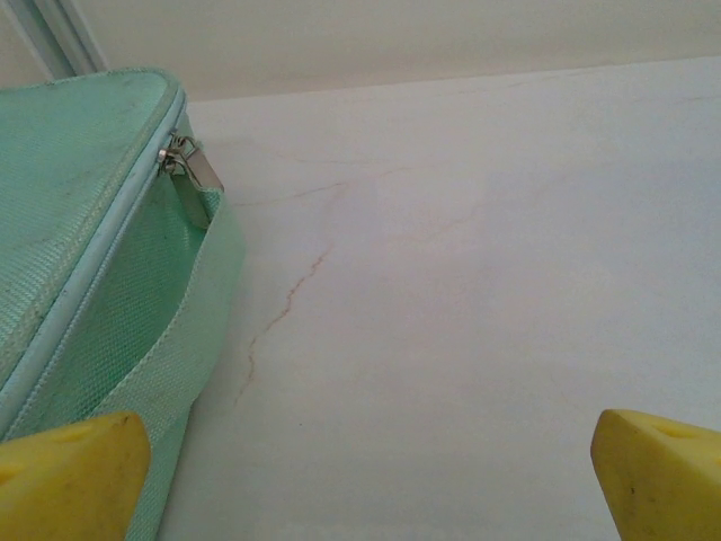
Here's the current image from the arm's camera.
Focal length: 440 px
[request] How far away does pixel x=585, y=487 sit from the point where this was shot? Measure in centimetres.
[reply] 15.2 cm
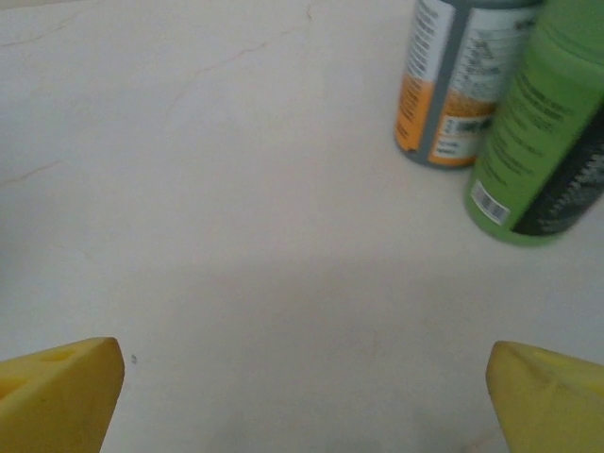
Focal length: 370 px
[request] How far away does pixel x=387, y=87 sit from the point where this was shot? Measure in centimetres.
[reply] 23.9 cm
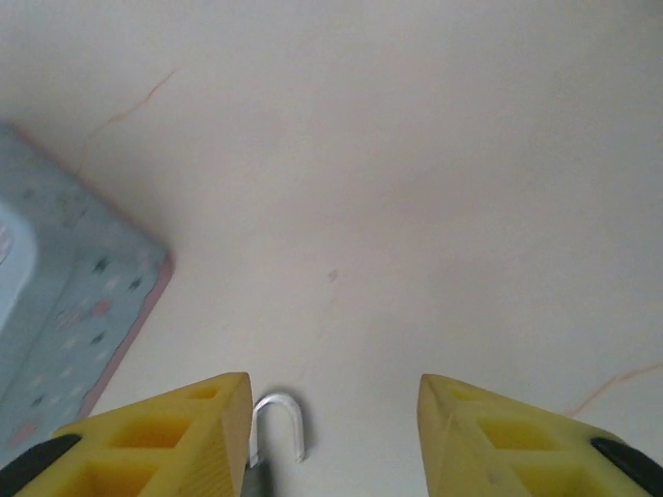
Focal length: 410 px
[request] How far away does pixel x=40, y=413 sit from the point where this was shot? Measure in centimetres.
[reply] 18.5 cm
